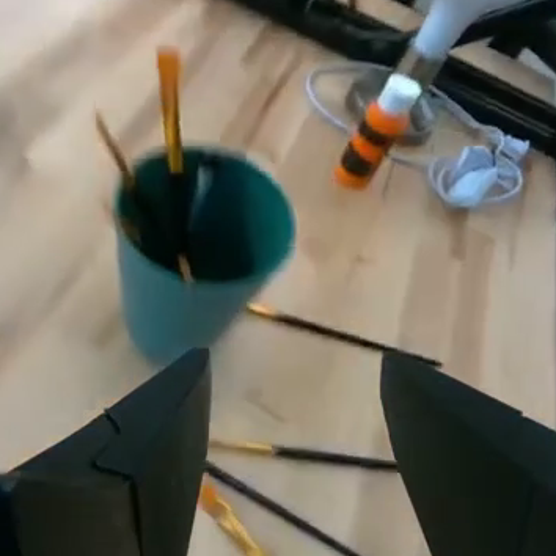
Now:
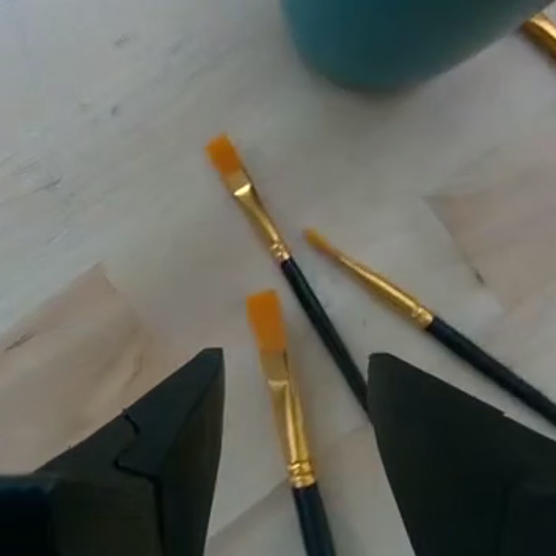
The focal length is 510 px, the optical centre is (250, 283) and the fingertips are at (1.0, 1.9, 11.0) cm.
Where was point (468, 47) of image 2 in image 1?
[221, 323]
